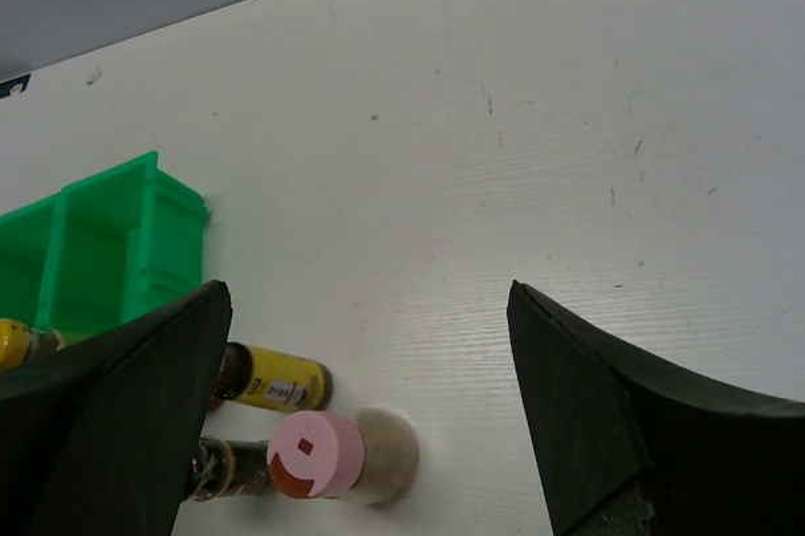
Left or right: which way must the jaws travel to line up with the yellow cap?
left
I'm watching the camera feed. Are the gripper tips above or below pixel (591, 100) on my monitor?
below
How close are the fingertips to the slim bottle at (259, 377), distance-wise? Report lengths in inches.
~8.5 inches
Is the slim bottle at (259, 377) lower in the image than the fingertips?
yes
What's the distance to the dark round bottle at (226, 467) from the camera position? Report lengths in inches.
~13.2 inches
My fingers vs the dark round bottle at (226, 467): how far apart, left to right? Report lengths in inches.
left by 4.0 inches
